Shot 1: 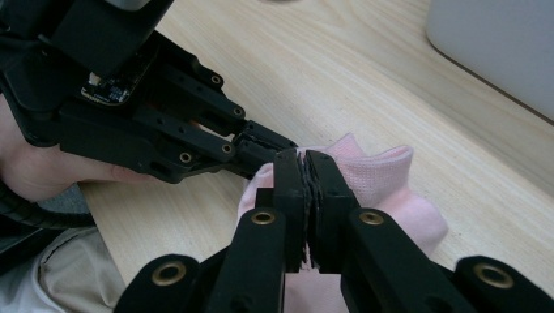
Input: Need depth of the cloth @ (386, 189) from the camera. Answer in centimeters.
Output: Approximately 13.6 centimetres.
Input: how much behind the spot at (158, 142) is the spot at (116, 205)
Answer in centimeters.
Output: Approximately 6.3 centimetres.
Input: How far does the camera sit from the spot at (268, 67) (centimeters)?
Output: Approximately 22.7 centimetres.
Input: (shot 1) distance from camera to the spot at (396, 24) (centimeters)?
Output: Approximately 23.0 centimetres.
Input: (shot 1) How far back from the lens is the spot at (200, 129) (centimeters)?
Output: Approximately 13.6 centimetres.
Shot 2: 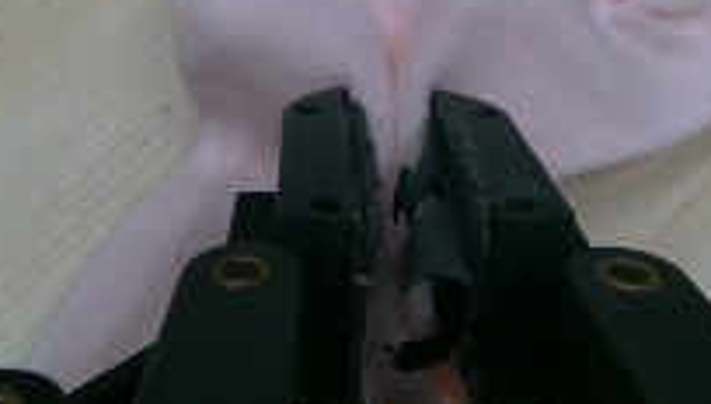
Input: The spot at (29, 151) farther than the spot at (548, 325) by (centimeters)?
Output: Approximately 4.7 centimetres.
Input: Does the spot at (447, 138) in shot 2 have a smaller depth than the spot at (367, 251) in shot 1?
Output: No.
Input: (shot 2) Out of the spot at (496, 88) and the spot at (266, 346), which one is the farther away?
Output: The spot at (496, 88).
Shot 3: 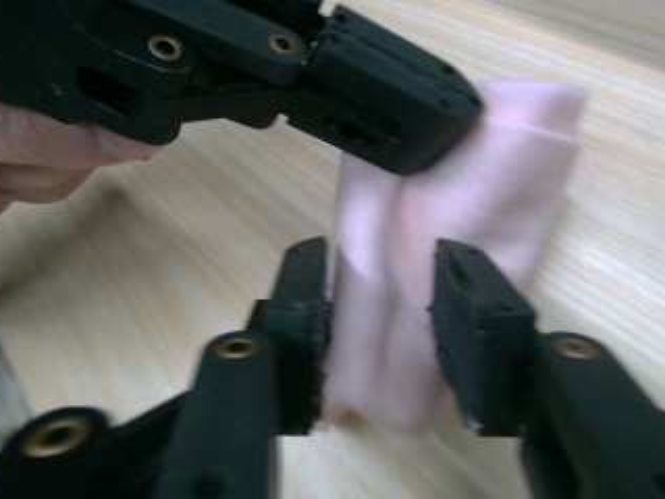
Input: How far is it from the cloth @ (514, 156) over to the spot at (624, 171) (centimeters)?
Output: Approximately 4.9 centimetres.
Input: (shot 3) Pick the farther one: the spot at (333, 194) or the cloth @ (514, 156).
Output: The spot at (333, 194).
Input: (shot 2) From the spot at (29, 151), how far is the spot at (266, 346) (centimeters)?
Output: Approximately 8.4 centimetres.
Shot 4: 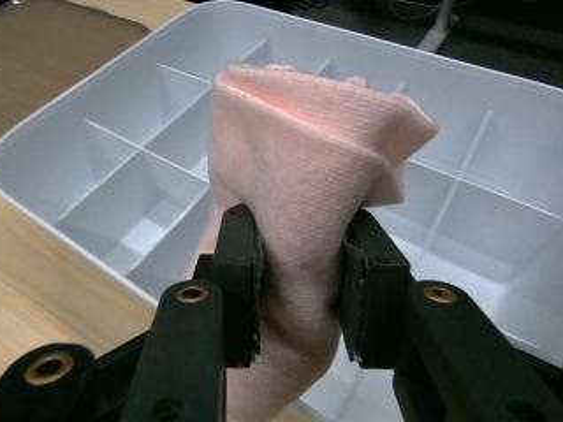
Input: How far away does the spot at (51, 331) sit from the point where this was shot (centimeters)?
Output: Approximately 23.6 centimetres.
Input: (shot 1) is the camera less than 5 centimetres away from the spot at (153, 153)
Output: No.
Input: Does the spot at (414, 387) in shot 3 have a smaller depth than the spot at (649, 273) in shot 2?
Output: No.
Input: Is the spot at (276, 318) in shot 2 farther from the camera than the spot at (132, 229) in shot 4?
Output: No.
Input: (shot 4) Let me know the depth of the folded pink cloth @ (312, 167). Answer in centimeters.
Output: Approximately 7.9 centimetres.
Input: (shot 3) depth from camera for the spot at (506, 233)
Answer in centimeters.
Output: Approximately 10.1 centimetres.
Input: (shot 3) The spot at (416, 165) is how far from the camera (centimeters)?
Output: Approximately 10.9 centimetres.
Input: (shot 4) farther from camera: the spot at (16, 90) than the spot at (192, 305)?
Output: Yes.
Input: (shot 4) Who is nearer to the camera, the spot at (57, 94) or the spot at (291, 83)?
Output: The spot at (291, 83).
